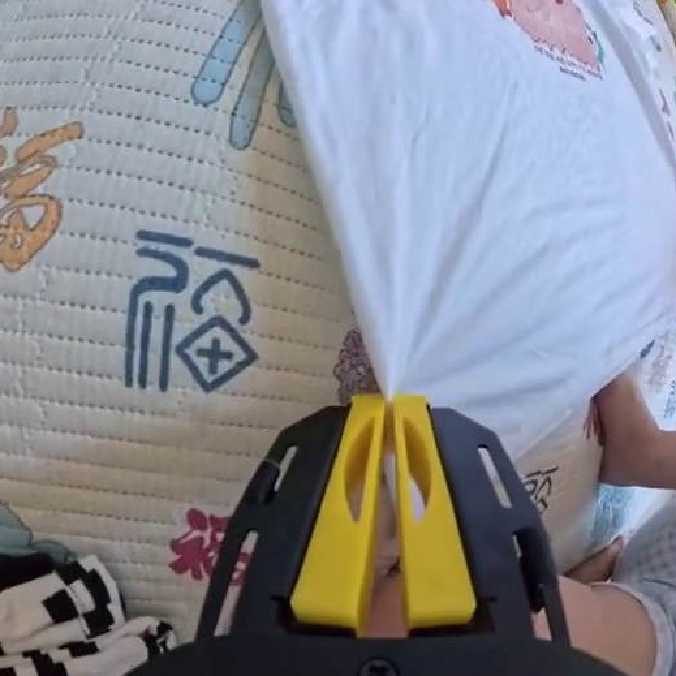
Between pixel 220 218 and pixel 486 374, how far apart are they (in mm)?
181

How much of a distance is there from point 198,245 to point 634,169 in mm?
435

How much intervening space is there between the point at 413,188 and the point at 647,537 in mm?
509

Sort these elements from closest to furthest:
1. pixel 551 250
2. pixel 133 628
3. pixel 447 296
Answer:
pixel 133 628 → pixel 447 296 → pixel 551 250

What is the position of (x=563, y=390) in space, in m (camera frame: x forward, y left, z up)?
(0.265, -0.188, -0.040)

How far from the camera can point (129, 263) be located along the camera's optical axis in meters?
0.134

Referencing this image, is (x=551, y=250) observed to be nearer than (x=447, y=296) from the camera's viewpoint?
No

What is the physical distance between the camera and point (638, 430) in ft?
1.002

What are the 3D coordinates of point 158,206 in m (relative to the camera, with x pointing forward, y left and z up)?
(0.137, 0.073, 0.054)

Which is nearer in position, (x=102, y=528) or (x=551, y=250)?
(x=102, y=528)

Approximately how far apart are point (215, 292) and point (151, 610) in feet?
0.550

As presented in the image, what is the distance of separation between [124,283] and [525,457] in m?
0.288

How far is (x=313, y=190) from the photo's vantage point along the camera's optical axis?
164 mm

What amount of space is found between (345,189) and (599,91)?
0.334m

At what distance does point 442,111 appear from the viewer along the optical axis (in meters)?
0.191

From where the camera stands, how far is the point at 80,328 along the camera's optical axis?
12.8cm

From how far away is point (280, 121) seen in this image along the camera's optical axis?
0.156 m

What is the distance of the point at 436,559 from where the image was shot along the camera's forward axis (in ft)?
0.204

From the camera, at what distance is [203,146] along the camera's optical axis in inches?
5.59

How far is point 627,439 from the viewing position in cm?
31.5

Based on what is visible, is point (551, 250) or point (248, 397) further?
point (551, 250)

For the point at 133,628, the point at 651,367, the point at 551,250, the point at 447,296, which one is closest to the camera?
the point at 133,628

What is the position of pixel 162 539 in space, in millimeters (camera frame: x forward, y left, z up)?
(148, 88, -92)
